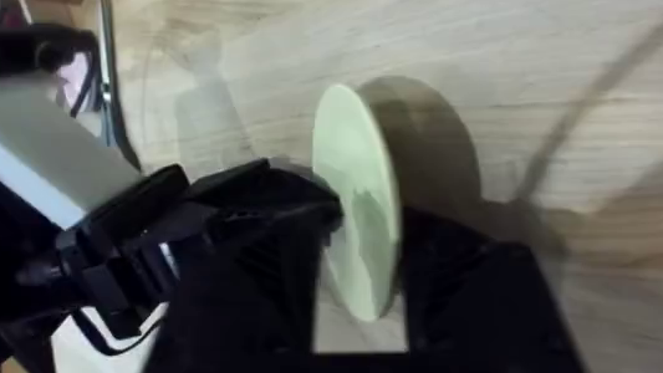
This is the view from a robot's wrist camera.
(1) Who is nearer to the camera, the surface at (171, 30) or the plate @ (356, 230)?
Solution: the plate @ (356, 230)
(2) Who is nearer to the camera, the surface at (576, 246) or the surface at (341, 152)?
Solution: the surface at (576, 246)
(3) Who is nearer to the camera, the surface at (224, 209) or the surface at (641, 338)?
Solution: the surface at (641, 338)
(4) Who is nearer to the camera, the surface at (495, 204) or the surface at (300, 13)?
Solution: the surface at (495, 204)
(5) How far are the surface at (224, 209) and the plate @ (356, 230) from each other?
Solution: 0.068 m
